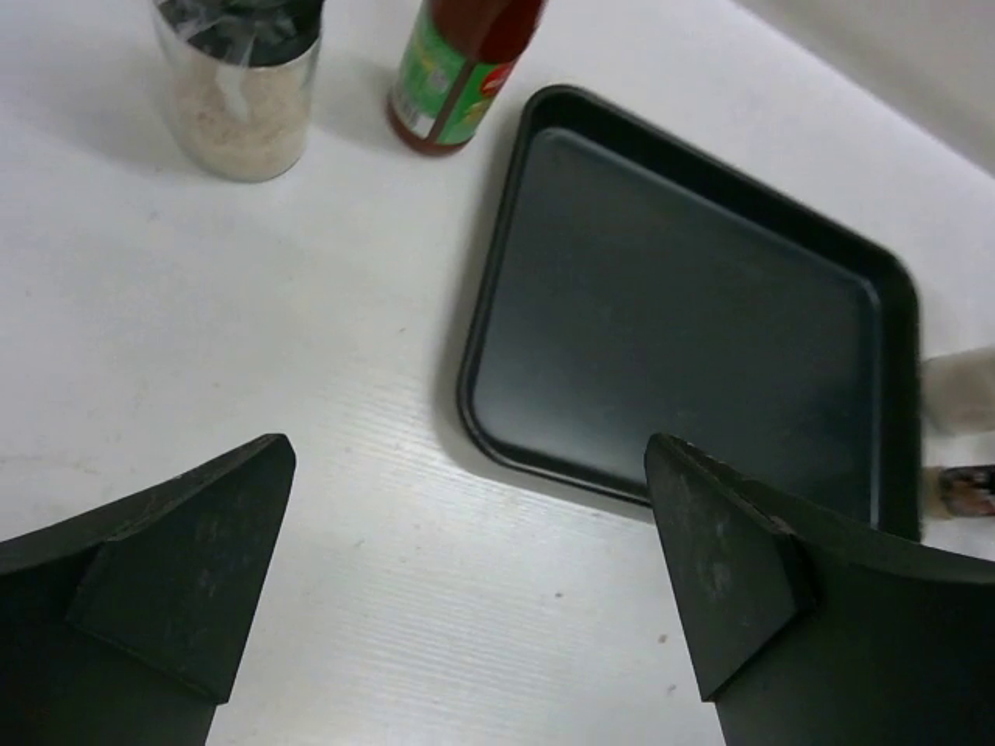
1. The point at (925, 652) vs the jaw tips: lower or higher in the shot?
In the shot, the point at (925, 652) appears lower than the jaw tips.
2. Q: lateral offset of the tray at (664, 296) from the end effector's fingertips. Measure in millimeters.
Approximately 121 millimeters right.
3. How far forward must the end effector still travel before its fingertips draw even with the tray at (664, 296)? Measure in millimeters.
211 millimeters or so.
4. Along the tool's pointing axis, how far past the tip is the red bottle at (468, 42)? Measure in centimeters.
Approximately 20.3 centimeters.
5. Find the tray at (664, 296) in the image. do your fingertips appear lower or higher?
The fingertips are lower in the image.
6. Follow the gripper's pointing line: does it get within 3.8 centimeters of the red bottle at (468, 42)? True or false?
true
